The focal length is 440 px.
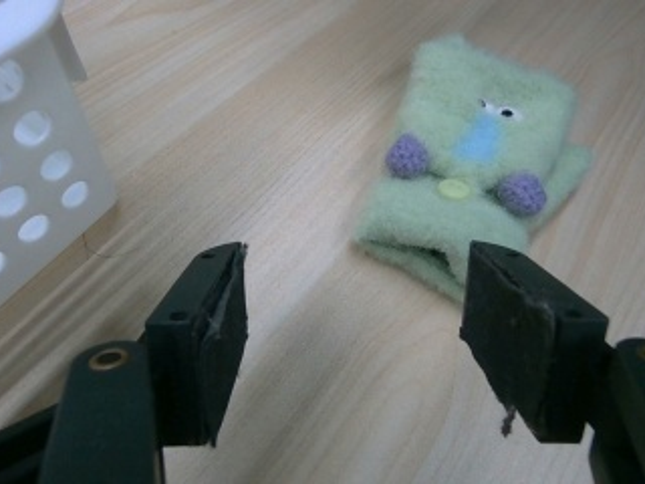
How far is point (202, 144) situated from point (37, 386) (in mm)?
100

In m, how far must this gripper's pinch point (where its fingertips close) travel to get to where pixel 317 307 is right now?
0.04

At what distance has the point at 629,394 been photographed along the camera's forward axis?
5.9cm

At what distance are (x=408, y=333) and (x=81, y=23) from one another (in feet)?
0.64

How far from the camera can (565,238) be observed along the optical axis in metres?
0.17

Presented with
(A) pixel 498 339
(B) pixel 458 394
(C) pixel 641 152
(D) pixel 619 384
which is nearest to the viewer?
(D) pixel 619 384

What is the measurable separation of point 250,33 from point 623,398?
20.3 centimetres

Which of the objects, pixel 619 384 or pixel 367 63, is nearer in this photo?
pixel 619 384

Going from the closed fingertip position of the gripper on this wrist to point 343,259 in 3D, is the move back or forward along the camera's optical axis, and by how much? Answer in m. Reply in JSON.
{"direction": "forward", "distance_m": 0.045}

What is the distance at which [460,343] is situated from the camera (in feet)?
0.49

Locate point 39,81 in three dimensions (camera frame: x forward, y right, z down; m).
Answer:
(0.100, -0.065, -0.037)

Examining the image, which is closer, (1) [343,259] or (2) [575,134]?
(1) [343,259]

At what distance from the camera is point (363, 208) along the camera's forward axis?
169 millimetres

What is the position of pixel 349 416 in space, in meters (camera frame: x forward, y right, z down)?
(0.134, 0.008, 0.054)

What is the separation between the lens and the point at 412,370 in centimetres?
14.3

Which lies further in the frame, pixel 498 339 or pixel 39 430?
pixel 498 339

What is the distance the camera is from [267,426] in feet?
0.43

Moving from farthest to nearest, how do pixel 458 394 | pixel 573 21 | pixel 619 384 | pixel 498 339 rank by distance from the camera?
1. pixel 573 21
2. pixel 458 394
3. pixel 498 339
4. pixel 619 384

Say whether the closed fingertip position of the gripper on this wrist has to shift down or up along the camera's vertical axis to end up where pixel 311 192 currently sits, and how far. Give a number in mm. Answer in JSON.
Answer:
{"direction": "up", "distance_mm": 27}

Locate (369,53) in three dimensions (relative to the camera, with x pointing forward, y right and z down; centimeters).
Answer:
(21.0, 2.3, -9.1)

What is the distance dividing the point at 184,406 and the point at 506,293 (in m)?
0.06

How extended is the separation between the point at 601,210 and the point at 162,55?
0.20 metres

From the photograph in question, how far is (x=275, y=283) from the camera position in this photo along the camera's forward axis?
0.15m

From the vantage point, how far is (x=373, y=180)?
0.18 m

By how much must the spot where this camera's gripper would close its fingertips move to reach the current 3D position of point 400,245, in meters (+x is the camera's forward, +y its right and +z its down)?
(0.038, 0.017, -0.006)

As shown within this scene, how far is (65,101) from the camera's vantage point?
110 millimetres

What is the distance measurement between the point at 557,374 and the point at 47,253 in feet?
0.47
